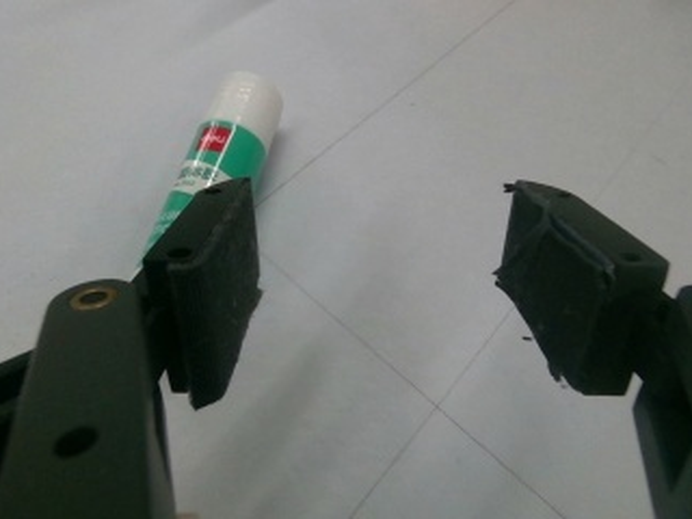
Point 269,483 sits 13 centimetres from the camera.
With point 431,440 set to zero depth, point 128,202 sits at 3 centimetres.
The distance separating point 435,282 and point 362,171 is roughly 5 centimetres.
Relative to the camera, point 435,282 sits at a depth of 16 centimetres.
Relative to the camera, point 362,171 sits at a depth of 18 centimetres.
Point 639,128 sits 20 centimetres from the camera.
